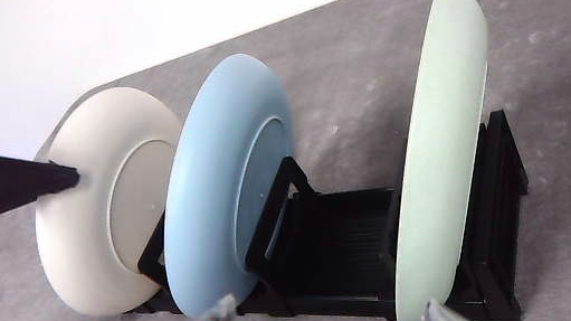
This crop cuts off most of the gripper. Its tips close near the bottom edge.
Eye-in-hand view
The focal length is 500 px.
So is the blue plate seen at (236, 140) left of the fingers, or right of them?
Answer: left
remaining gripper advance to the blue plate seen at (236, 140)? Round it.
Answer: 0.19 m
